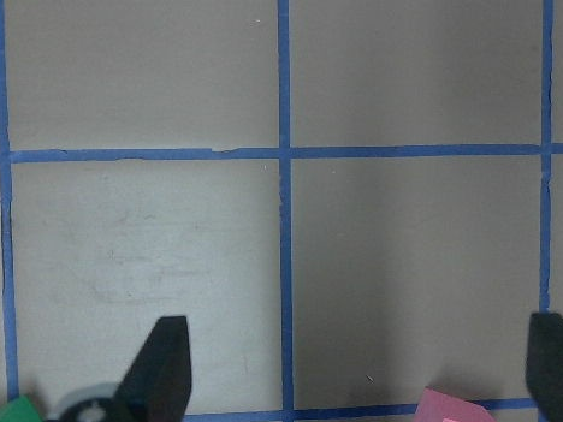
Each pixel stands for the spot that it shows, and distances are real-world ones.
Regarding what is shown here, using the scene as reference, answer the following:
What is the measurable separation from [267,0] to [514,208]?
28.8 centimetres

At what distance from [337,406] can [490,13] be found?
38.0cm

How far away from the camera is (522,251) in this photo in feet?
1.657

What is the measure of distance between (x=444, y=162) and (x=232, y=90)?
198 millimetres

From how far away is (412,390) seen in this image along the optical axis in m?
0.516

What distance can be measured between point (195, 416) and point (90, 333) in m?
0.118

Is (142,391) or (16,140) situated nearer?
(142,391)

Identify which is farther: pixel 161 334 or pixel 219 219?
pixel 219 219

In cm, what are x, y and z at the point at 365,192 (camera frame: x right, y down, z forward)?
(7.5, -1.6, 49.8)

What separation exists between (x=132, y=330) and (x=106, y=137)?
0.169 metres

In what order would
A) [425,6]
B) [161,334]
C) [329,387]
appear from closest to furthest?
[161,334] < [425,6] < [329,387]

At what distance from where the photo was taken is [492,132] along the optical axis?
1.621 feet

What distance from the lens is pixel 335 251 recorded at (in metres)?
0.502

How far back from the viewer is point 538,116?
1.619ft

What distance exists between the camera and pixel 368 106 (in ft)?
1.608

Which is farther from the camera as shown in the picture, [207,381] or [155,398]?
[207,381]

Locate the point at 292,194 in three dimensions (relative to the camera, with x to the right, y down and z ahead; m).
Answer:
(0.010, -0.015, 0.497)

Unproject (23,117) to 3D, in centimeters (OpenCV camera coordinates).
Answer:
(-21.7, -8.0, 48.7)

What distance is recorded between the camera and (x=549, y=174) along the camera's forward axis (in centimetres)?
49.9

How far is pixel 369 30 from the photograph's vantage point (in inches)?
19.05

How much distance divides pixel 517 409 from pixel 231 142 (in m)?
0.362

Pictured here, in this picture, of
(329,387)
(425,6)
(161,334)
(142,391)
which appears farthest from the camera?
(329,387)

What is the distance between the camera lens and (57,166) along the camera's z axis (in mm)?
491
